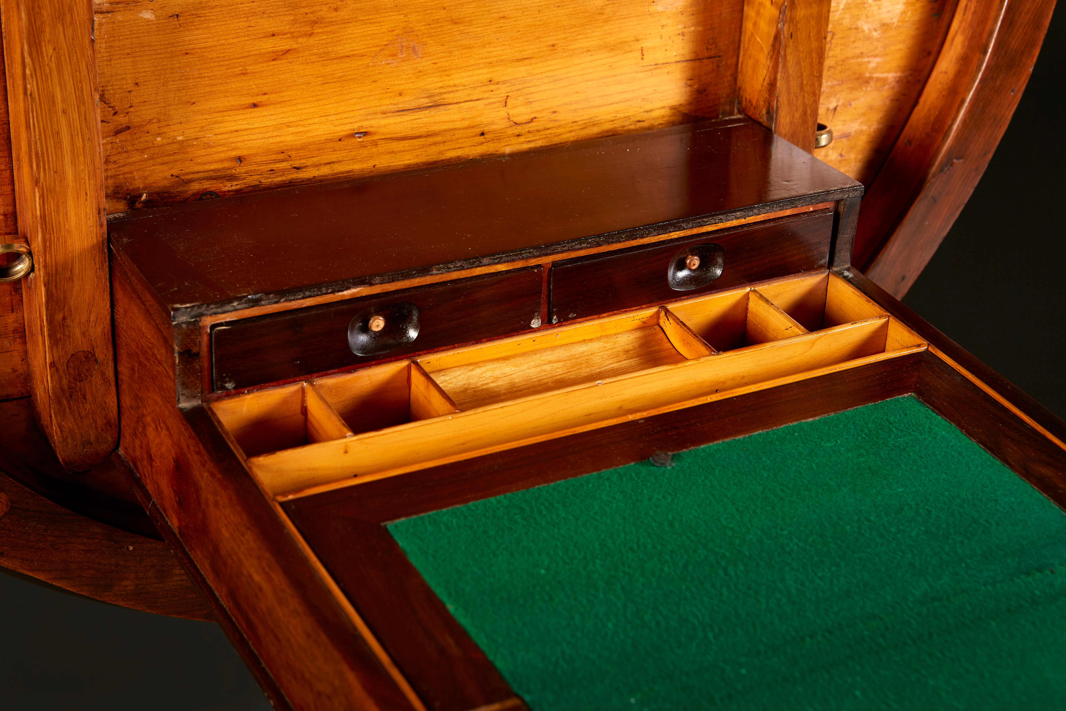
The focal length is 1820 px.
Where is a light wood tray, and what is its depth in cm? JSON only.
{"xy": [556, 384], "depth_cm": 110.9}
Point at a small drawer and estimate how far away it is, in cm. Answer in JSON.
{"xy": [374, 327], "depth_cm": 103.6}
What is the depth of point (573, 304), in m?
1.092
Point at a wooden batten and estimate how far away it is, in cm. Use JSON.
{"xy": [563, 407], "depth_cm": 100.4}
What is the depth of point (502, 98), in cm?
120.7
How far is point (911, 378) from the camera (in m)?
1.049
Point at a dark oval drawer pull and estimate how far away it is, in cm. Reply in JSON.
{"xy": [383, 328], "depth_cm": 104.2}
